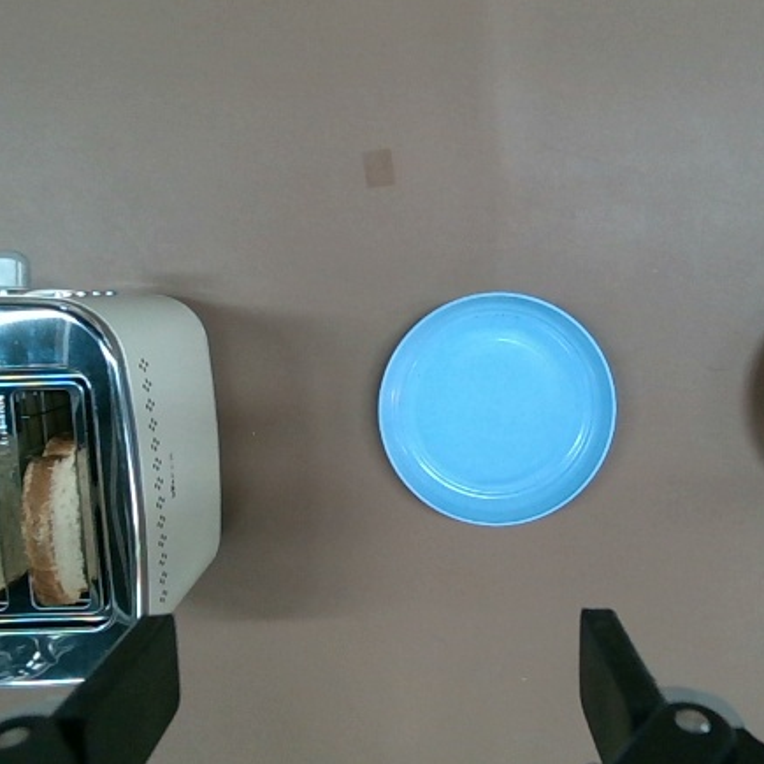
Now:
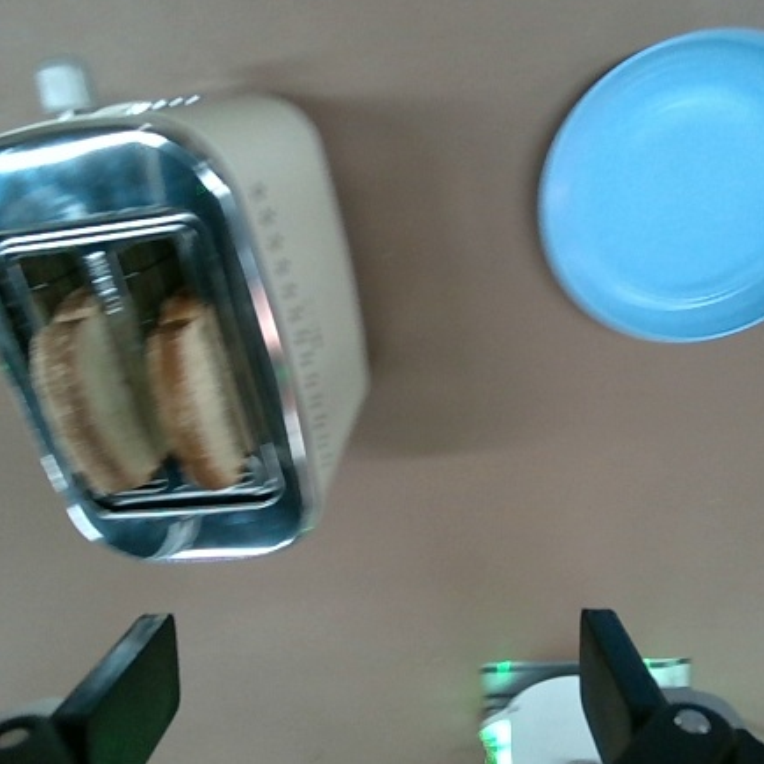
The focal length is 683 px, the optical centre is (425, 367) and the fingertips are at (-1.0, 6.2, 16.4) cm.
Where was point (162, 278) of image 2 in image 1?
[50, 423]
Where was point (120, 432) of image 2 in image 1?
out of view
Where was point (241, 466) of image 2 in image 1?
[81, 589]
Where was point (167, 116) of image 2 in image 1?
[80, 303]
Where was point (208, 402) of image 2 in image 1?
[66, 525]
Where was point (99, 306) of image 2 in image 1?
out of view
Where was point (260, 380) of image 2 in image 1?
[115, 515]
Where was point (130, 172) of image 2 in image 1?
[43, 338]
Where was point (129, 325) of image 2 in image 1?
[11, 457]
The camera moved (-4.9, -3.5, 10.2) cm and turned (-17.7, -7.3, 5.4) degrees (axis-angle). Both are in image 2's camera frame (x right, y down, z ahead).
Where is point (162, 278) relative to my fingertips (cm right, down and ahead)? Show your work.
Match in image 1: (50, 423)
Lens distortion: small, but the shift is too small to rely on once the turn is undone
Estimated depth ≈ 34.6 cm
Right of the camera = (x − centre x) × depth ÷ focal length = (162 − 425) × 34.6 ÷ 683 = -13.3 cm
Down from the camera = (y − centre y) × depth ÷ focal length = (278 − 367) × 34.6 ÷ 683 = -4.5 cm
Offset = (right, down, depth) − fingertips = (-13.3, -4.5, 34.6) − (-1.0, 6.2, 16.4) = (-12.3, -10.7, 18.2) cm
Between the fingers? no
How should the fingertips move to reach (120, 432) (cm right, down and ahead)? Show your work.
Match in image 1: out of view, so can't triangulate
Estimated depth ≈ 33.7 cm
Right of the camera ≈ -15.2 cm
Down from the camera ≈ 3.3 cm
Offset = (right, down, depth) − fingertips = (-15.2, 3.3, 33.7) − (-1.0, 6.2, 16.4) = (-14.2, -2.9, 17.3) cm
Between the fingers? no
